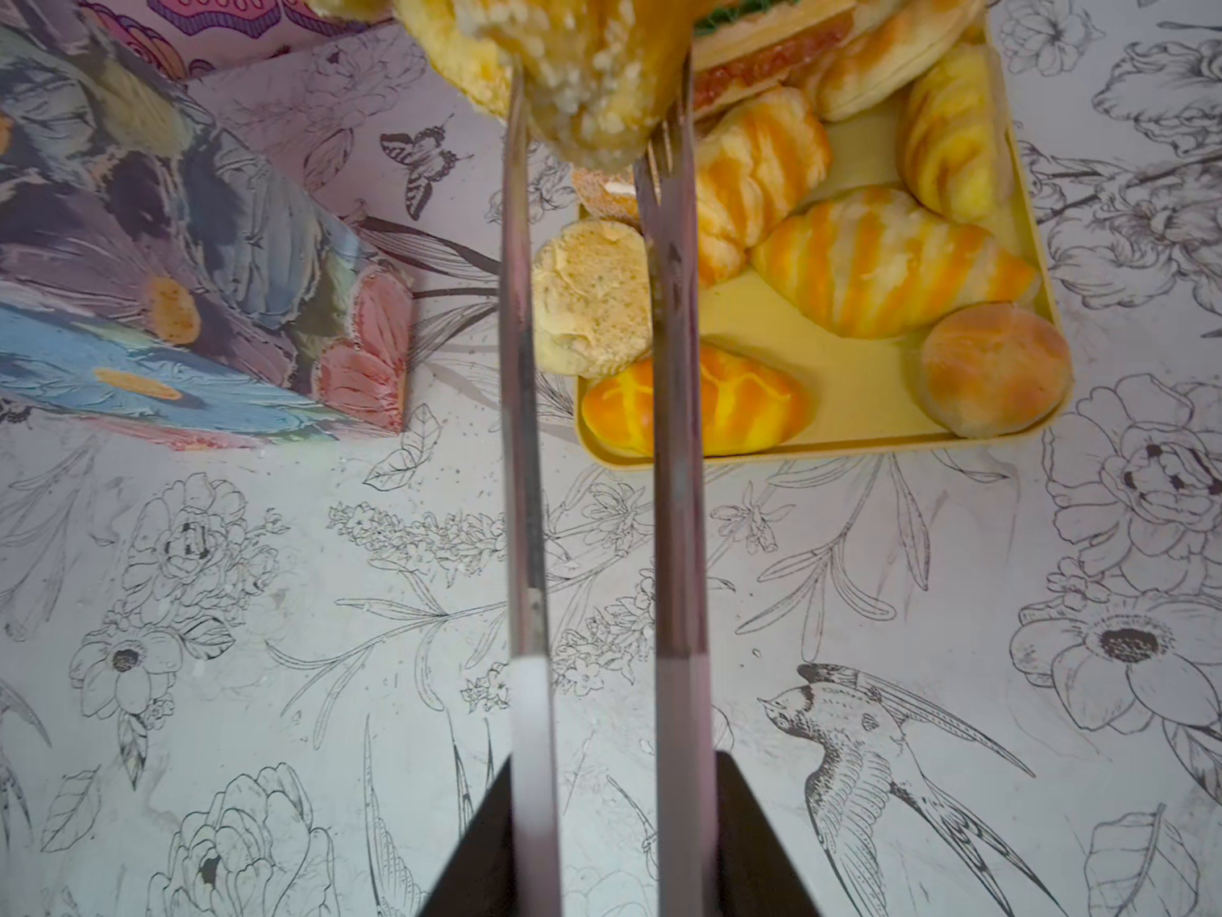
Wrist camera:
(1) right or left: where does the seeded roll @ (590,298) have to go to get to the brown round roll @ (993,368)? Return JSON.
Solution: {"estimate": "right"}
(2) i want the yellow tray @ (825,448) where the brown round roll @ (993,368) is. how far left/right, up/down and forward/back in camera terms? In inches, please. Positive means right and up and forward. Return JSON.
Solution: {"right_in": 2.6, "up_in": 1.3, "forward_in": -1.5}
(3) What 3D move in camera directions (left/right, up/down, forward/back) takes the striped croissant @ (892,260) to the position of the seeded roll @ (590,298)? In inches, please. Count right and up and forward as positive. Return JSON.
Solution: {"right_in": -6.2, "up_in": -0.4, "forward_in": 1.0}
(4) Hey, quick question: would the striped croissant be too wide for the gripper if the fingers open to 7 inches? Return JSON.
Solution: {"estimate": false}
